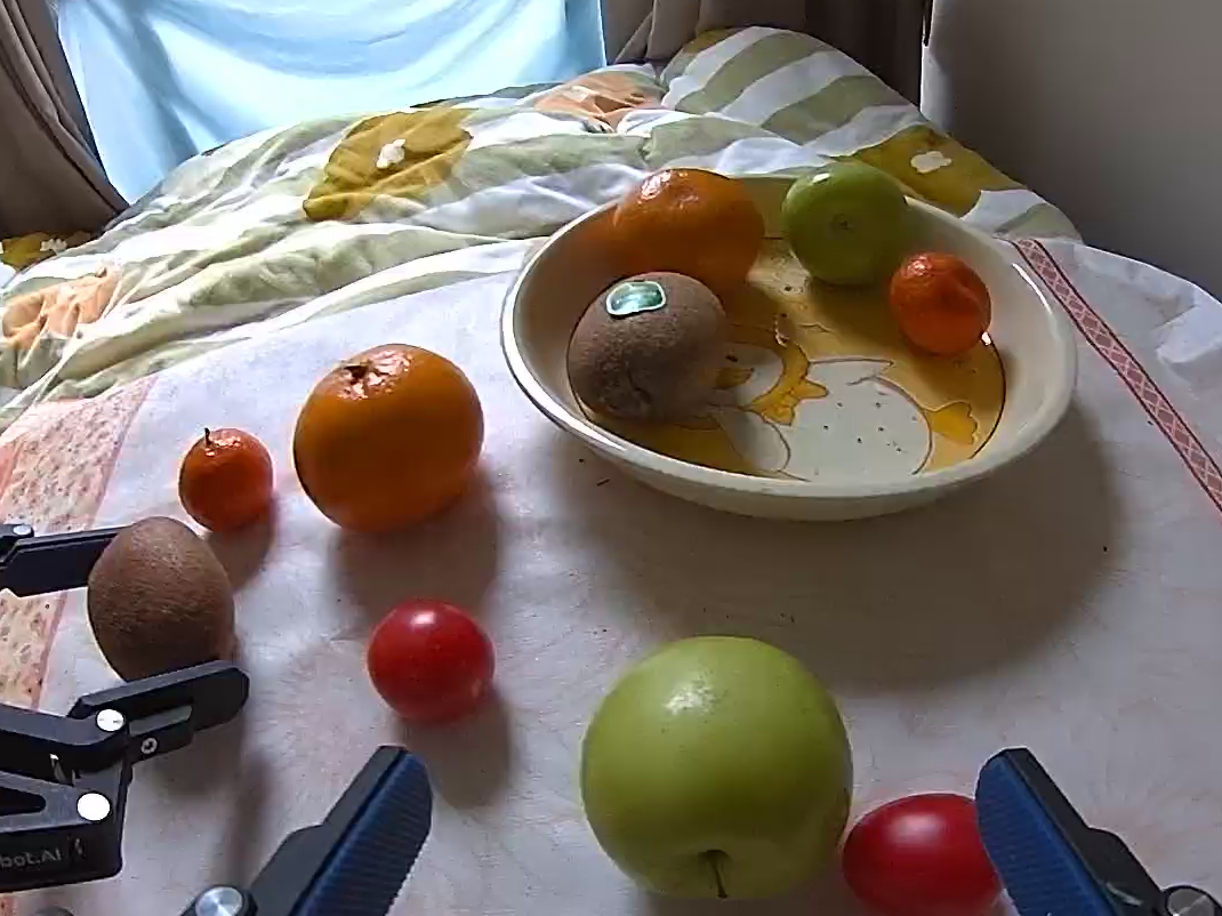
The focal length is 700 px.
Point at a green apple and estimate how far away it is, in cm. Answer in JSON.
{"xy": [716, 766], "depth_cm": 11.7}
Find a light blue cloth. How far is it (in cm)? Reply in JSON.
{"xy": [334, 24], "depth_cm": 93.3}
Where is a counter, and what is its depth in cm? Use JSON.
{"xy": [1213, 607], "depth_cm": 18.6}
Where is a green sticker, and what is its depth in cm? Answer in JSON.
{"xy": [637, 297], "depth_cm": 20.3}
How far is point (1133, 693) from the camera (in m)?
0.170
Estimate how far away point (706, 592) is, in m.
0.194
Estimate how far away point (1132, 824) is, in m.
0.148
